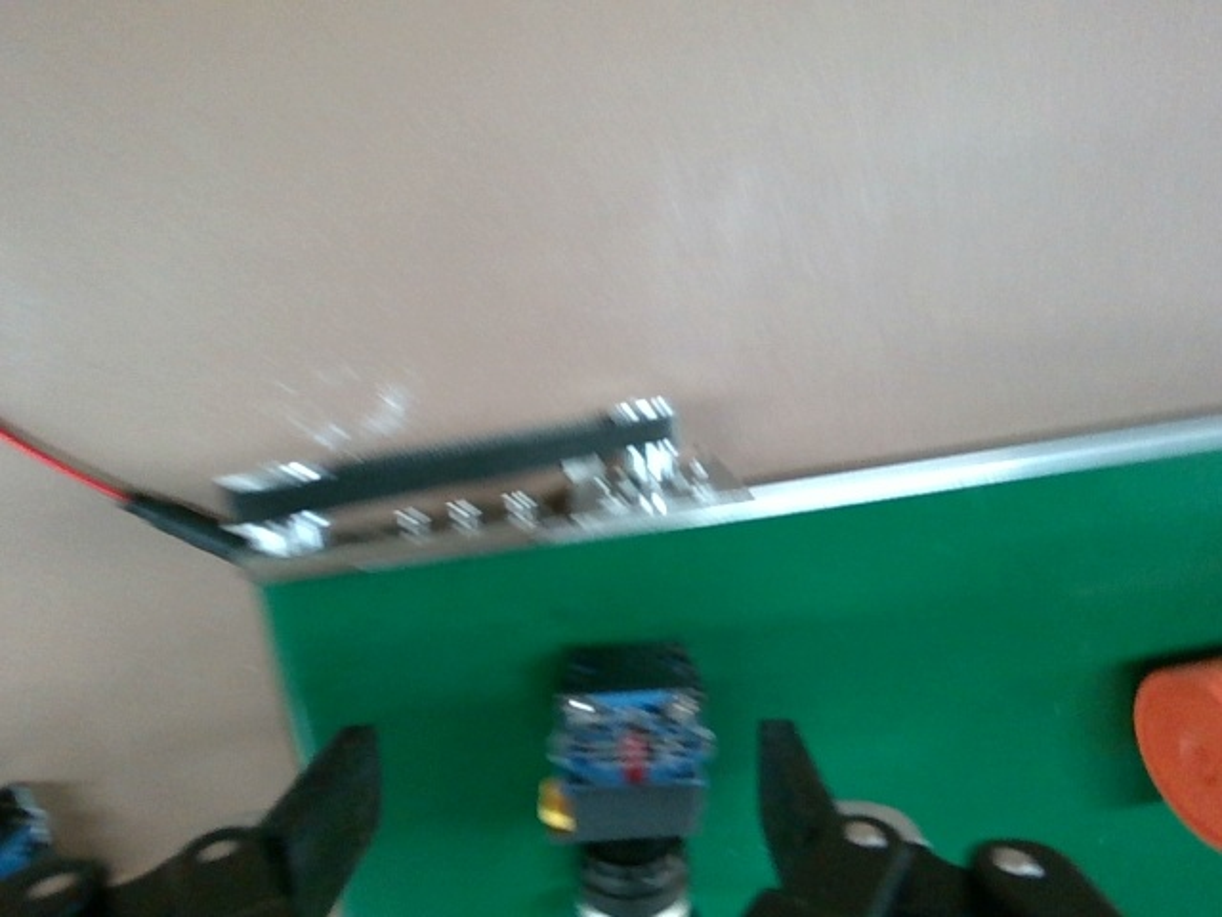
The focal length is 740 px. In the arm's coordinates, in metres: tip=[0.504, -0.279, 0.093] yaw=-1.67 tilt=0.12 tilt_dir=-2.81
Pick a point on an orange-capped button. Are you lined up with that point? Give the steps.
Orange-capped button: at (1177, 711)
Going straight down, the gripper lands at: (571, 710)
Error right in the picture ≈ 0.162 m
Error up in the picture ≈ -0.014 m
Picture right, in the arm's axes = (cos(yaw), sin(yaw)) = (cos(-1.67), sin(-1.67)) = (-0.099, -0.995)
Picture up, in the arm's axes = (-sin(yaw), cos(yaw)) = (0.995, -0.099)
Move = error right × picture right + error up × picture up = 0.162 × (-0.099, -0.995) + (-0.014) × (0.995, -0.099) = (-0.030, -0.160) m
Target = tip + move = (0.504, -0.279) + (-0.030, -0.160) = (0.474, -0.439) m
Distance to move = √((-0.030)² + (-0.160)²) = 0.163 m
Lined up (within 0.02 m)? 0.163 ≥ 0.02, so no
